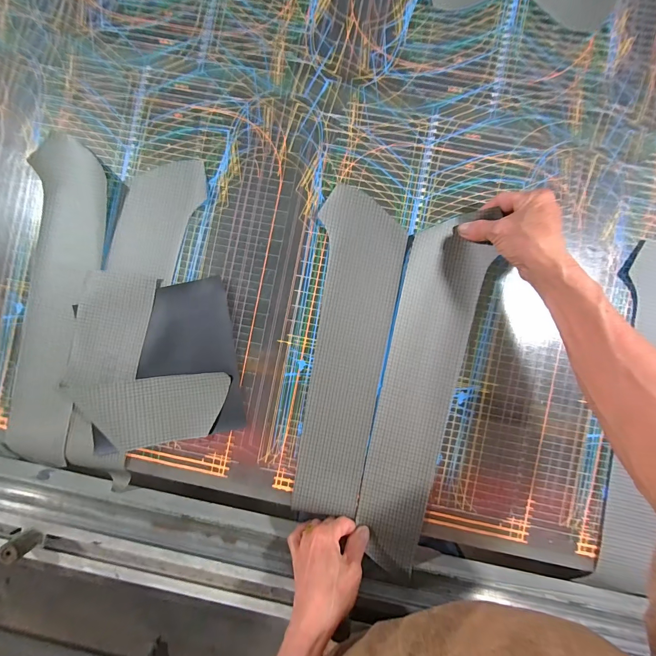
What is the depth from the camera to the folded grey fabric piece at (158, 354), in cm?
40.2
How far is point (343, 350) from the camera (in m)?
0.398
